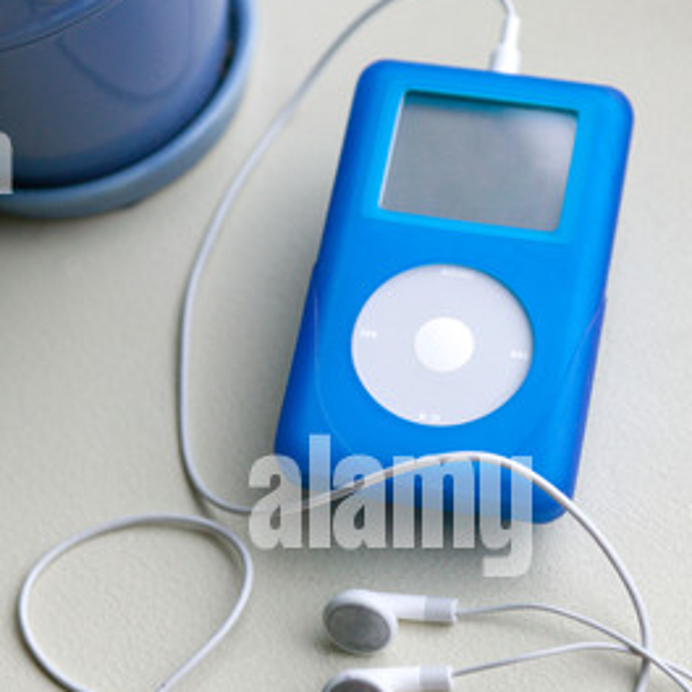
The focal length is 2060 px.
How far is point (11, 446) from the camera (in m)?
0.503
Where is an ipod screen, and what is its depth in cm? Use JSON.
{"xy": [480, 161], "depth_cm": 49.8}
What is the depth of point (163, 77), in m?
0.505
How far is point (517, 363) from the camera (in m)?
0.481
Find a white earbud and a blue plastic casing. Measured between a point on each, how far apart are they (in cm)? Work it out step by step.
White earbud: at (381, 617), depth ≈ 46.7 cm
Blue plastic casing: at (491, 250), depth ≈ 48.9 cm
Difference in the image plane ≈ 9.0 cm
Depth difference = 48.9 - 46.7 = 2.2 cm
Total distance = √(difference in the image plane² + depth difference²) = √(9.0² + 2.2²) = 9.3 cm
